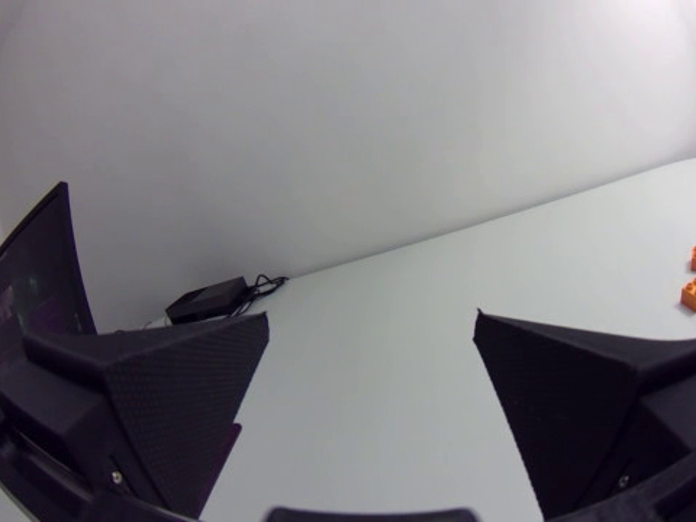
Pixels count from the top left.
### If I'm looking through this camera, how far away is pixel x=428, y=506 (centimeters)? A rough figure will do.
I'd estimate 20 centimeters.

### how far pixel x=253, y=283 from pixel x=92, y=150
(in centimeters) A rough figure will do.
77 centimeters

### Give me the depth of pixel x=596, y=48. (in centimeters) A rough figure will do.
It's 52 centimeters away.

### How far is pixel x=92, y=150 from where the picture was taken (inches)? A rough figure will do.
It's 33 inches away.

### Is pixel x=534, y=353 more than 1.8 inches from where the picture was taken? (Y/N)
Y.

